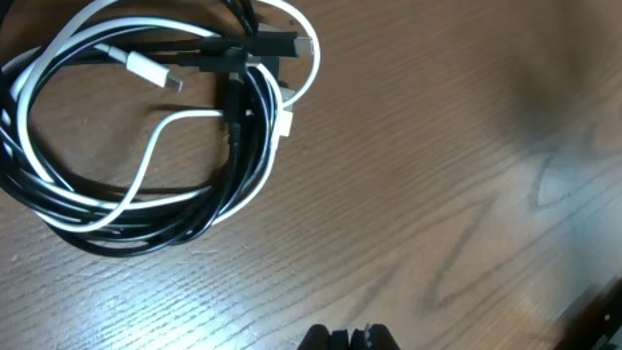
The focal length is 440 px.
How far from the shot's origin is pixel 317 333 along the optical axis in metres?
0.09

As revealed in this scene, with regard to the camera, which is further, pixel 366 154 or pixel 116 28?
pixel 366 154

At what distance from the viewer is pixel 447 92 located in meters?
0.31

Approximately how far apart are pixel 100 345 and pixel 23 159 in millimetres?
94

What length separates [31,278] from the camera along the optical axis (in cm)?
19.9

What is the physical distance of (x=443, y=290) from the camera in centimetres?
32.3

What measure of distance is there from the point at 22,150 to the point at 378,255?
203 millimetres

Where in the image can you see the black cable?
(107, 238)

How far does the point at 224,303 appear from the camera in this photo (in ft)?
0.79

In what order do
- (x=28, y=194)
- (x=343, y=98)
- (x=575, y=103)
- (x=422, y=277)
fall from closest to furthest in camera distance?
(x=28, y=194)
(x=343, y=98)
(x=422, y=277)
(x=575, y=103)

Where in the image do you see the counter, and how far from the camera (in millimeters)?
(493,155), 338 millimeters

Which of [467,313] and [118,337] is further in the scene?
[467,313]

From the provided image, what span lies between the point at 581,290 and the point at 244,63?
0.42 m

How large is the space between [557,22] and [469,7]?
113 mm

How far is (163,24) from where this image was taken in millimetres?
193

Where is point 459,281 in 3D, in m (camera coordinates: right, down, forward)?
(0.118, 0.084, 0.331)

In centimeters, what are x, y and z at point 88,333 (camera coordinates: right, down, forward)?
(-10.5, 7.5, 21.0)

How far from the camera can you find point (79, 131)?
20.3cm

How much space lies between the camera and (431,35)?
0.30 m
